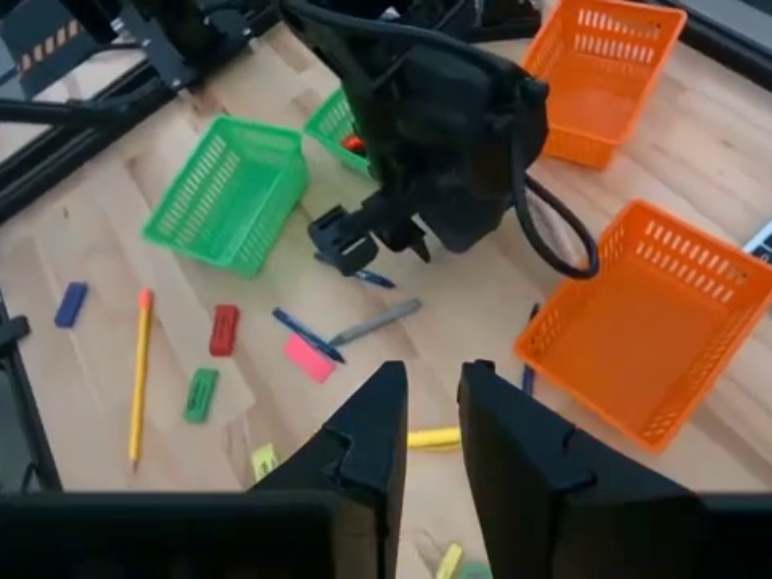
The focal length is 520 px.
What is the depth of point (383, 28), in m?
0.264
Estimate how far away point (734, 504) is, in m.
0.036
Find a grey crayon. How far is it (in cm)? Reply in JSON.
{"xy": [401, 311], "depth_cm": 45.9}
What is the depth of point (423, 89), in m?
0.283
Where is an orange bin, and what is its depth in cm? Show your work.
Position in the image: (634, 336)
Endpoints: (585, 403), (705, 235)
Span in the image = sqrt((705 - 585)**2 + (403 - 235)**2) = 206 px
Actual span ~ 14.7 cm
Distance = focal length * actual span / span in the image = 520 * 14.7 / 206 = 37.1 cm
